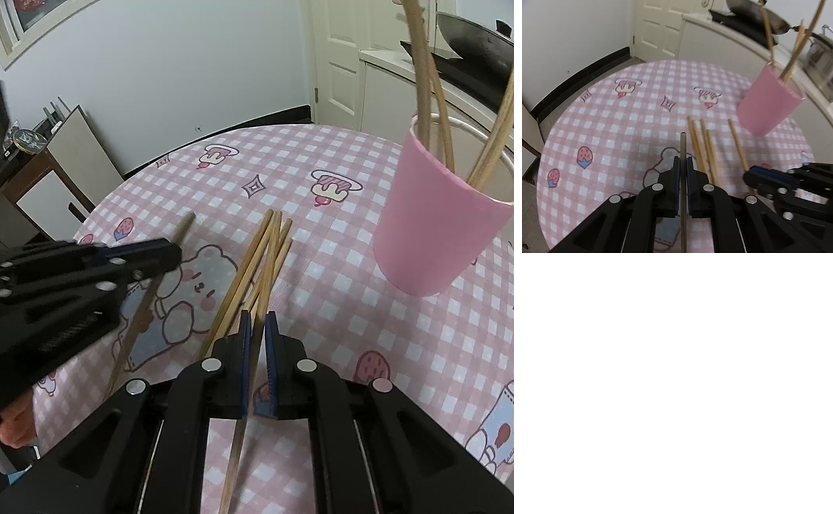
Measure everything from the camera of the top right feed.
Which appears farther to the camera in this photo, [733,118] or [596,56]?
[596,56]

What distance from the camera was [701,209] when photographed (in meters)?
0.07

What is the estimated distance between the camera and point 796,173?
0.313 feet

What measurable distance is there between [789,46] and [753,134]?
795 millimetres

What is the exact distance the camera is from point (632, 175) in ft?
0.51

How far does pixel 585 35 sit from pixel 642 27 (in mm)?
590

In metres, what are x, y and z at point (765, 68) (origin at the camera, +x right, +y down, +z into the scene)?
(0.128, -0.085, 0.160)

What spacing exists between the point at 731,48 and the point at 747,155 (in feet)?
1.21

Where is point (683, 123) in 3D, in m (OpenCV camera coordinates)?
(0.009, -0.004, 0.209)

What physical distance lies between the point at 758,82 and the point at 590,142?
0.863 feet

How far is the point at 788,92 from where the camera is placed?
13.3cm

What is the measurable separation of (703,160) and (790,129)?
24.6 centimetres

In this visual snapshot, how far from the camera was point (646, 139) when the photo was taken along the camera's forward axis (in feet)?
0.61

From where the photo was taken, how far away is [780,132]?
0.23m

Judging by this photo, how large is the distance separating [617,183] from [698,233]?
0.380 feet

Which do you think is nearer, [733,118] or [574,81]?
[733,118]

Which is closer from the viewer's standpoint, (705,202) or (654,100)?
(705,202)

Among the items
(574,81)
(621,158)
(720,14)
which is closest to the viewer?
(621,158)

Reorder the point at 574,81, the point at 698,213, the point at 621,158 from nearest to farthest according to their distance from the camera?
the point at 698,213 < the point at 621,158 < the point at 574,81

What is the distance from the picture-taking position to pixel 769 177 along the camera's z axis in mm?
105

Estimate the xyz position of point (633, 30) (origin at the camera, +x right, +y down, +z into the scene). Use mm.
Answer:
(-501, -1056, 1212)

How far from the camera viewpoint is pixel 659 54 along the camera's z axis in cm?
126.6

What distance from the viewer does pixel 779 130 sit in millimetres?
237
